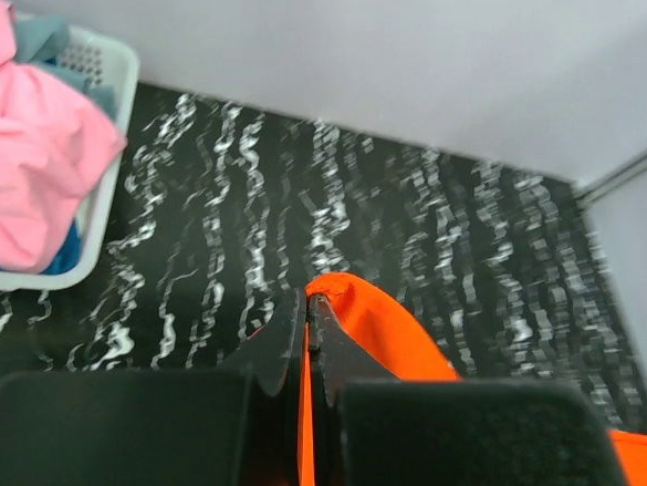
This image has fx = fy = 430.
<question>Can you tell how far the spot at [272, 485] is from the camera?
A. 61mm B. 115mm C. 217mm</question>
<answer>A.</answer>
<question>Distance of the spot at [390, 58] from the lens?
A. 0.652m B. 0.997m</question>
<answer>A.</answer>
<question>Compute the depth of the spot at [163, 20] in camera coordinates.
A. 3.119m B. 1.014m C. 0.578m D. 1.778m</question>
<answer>C.</answer>
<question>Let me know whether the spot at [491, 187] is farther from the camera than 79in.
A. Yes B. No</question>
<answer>B.</answer>
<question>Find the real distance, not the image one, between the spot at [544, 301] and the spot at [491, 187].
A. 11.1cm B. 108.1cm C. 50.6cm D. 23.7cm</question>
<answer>D.</answer>
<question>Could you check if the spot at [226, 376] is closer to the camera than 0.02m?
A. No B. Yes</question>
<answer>A.</answer>
